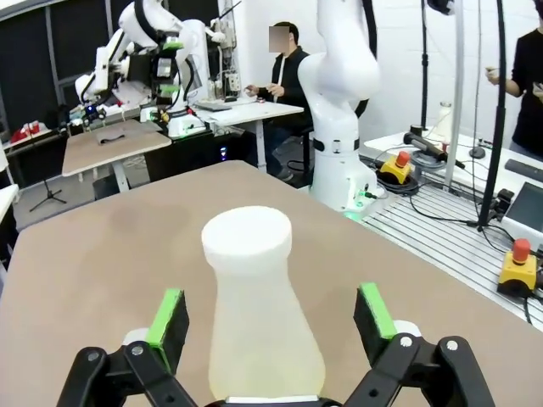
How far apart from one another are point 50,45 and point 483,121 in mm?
4678

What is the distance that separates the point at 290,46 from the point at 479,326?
236.1cm

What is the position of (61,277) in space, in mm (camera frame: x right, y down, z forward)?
(-327, 107, 398)

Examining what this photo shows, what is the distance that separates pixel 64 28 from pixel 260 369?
4405 millimetres

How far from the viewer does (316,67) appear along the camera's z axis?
64.5 centimetres

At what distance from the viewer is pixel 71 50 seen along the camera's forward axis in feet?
9.78

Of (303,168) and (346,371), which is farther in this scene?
(303,168)

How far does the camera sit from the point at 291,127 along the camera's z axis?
232.5cm

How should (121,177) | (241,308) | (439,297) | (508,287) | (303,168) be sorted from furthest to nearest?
(303,168) > (121,177) > (508,287) > (439,297) > (241,308)

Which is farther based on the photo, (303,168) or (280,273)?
(303,168)

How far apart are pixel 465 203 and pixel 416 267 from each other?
559mm

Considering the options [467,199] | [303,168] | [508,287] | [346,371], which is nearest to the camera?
[346,371]

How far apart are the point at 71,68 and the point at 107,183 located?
2.39m

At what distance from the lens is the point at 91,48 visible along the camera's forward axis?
3144mm

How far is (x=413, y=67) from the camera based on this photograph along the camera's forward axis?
223.1 cm

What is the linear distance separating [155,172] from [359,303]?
2264 mm

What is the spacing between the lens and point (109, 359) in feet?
0.29

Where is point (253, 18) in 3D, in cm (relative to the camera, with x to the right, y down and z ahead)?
(-22.5, -267.2, 370.2)

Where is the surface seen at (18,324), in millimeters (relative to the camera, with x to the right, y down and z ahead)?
(-349, 159, 300)

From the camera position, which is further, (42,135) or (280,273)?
(42,135)

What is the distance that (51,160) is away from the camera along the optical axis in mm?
3365

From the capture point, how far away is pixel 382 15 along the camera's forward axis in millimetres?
2240

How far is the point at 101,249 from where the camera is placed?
462mm
